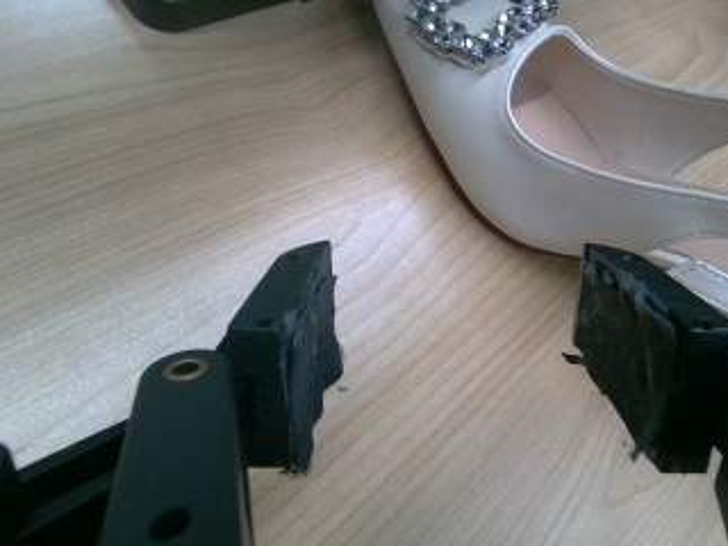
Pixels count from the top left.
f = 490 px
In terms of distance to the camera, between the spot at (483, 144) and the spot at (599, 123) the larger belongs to the spot at (599, 123).
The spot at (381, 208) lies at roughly 18 cm from the camera.
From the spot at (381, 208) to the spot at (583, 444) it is 11 cm.
